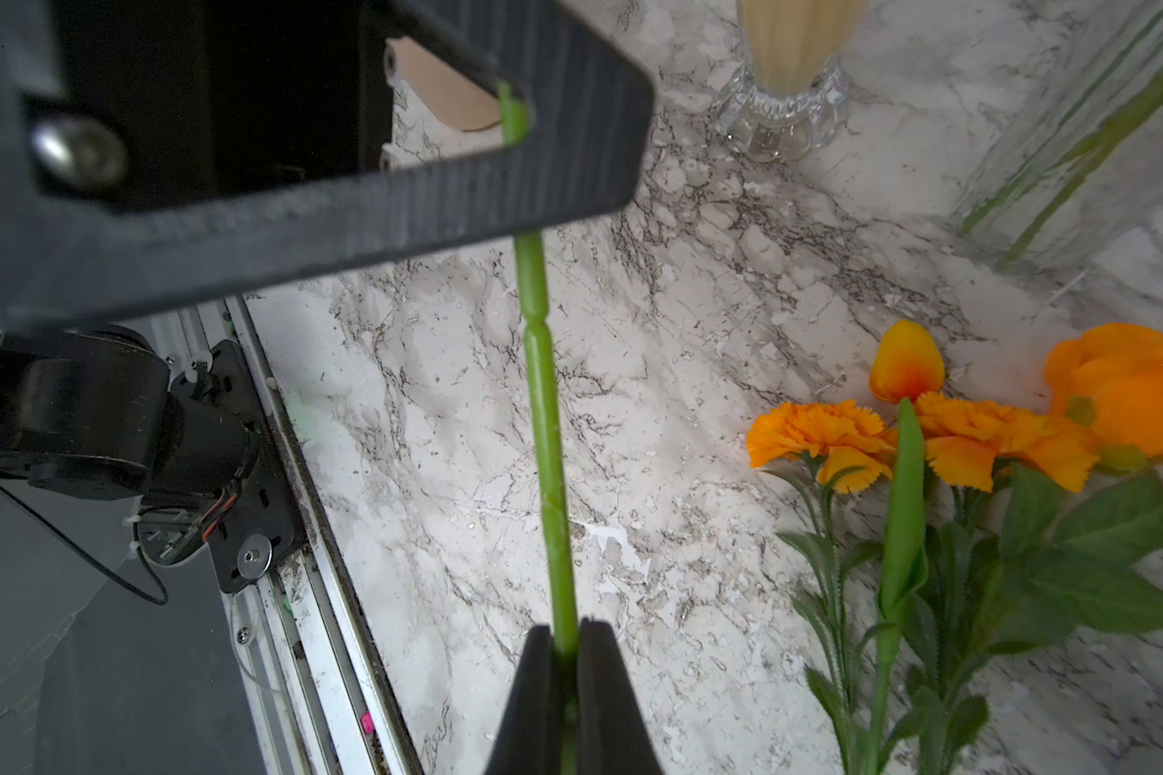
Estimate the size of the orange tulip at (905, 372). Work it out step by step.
Physical size ≈ 3.8 cm
Opposite edges: (890, 328), (915, 398)
Apparent size = √((915 − 890)² + (398 − 328)²) = 74 px
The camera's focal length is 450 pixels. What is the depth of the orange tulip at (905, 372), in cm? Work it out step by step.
Distance = focal length × physical size ÷ apparent size = 450 × 3.8 ÷ 74 = 23.1 cm
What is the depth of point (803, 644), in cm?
24.8
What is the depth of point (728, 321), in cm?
30.7
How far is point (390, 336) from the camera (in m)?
0.375
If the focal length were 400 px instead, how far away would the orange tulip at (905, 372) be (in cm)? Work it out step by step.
Distance = focal length × physical size ÷ apparent size = 400 × 3.8 ÷ 74 = 20.5 cm
